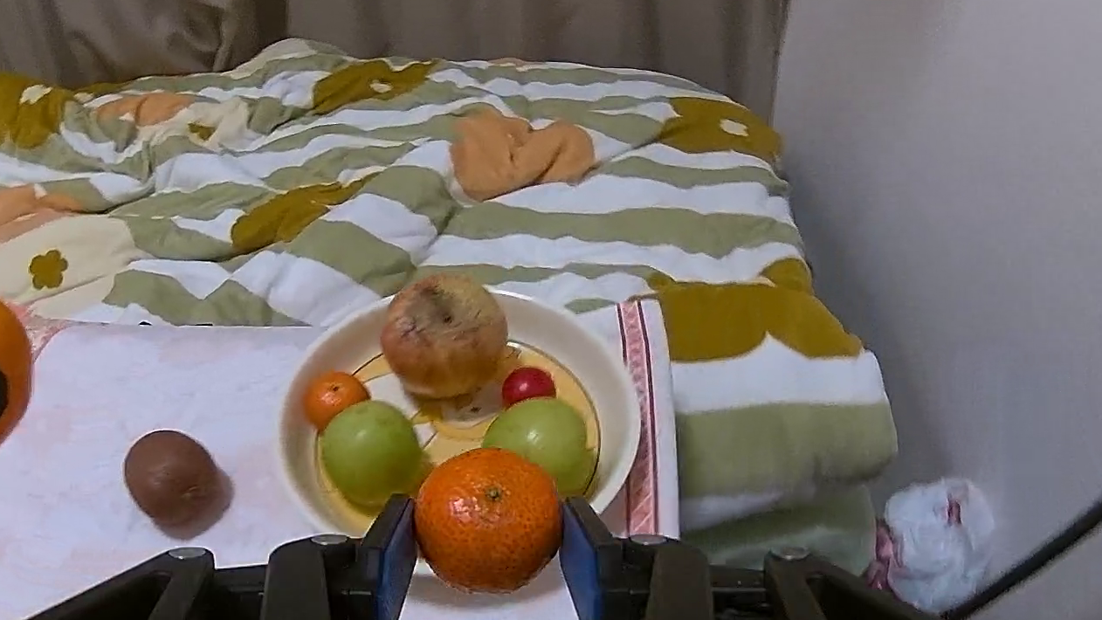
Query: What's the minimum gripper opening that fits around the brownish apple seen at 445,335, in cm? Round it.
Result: roughly 7 cm
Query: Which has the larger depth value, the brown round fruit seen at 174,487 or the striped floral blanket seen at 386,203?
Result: the striped floral blanket
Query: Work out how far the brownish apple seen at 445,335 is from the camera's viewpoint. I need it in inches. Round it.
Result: roughly 14 in
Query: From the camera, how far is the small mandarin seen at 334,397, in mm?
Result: roughly 357 mm
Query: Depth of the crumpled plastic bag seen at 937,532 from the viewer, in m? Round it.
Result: roughly 0.57 m
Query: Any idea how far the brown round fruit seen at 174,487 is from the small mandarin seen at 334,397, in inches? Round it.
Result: roughly 4 in
